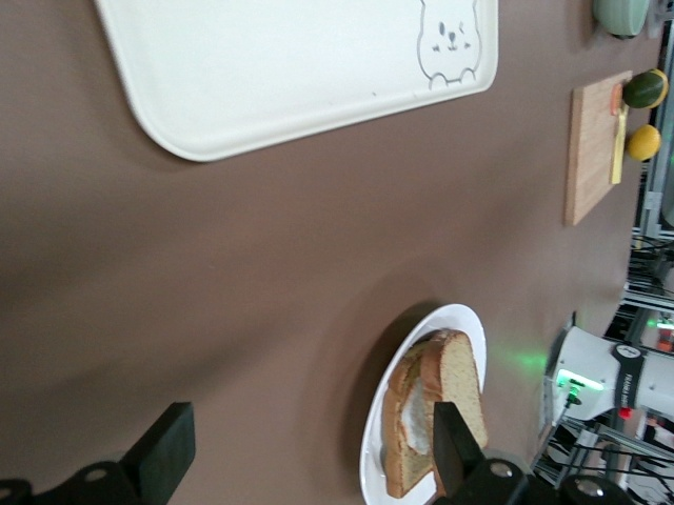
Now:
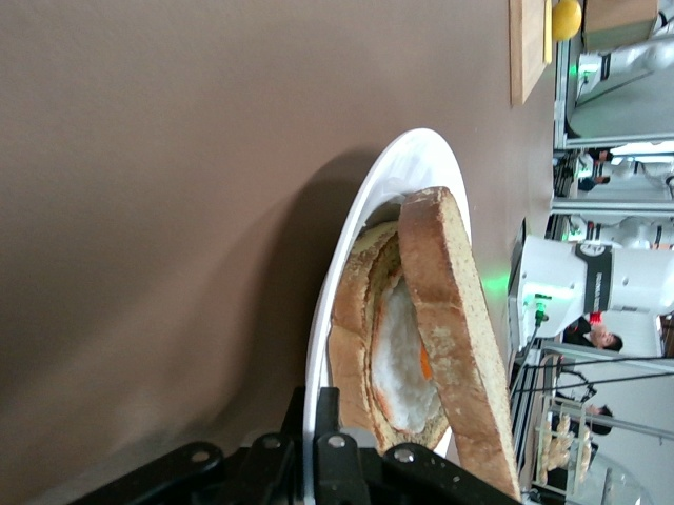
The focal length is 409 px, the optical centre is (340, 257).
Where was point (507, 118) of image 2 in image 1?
[556, 237]
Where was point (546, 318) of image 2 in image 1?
[578, 402]
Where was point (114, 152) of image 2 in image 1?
[324, 308]
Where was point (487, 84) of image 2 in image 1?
[534, 221]
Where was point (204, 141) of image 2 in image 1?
[351, 299]
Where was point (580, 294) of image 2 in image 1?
[611, 388]
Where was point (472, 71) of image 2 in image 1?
[518, 217]
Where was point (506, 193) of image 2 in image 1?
[549, 293]
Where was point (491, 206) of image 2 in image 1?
[529, 306]
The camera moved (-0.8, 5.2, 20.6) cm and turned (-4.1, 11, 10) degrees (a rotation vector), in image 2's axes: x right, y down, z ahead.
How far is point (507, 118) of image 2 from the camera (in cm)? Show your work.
In image 1: (556, 237)
Lens distortion: small
Corrected for the turn = (556, 237) rotated by (4.1, -11, -10) degrees = (457, 182)
Disparity in y = 182 − 118 = 64 px
Pixels from centre = 182 − 257 = -75 px
Depth = (focal length × move down − pixels from centre × move ahead) ÷ disparity = (409 × 5.2 − (-75) × 20.6) ÷ 64 = (2126.8 − (-1545)) ÷ 64 = 3671.8 ÷ 64 = 57.4 cm
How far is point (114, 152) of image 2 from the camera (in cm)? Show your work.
In image 1: (324, 308)
Lens distortion: small
Corrected for the turn = (324, 308) rotated by (4.1, -11, -10) degrees = (251, 288)
Disparity in x = 251 − 114 = 137 px
Pixels from centre = 251 − 340 = -89 px
Depth = (focal length × move right − pixels from centre × move ahead) ÷ disparity = (409 × (-0.8) − (-89) × 20.6) ÷ 137 = (-327.2 − (-1833.4)) ÷ 137 = 1506.2 ÷ 137 = 11.0 cm
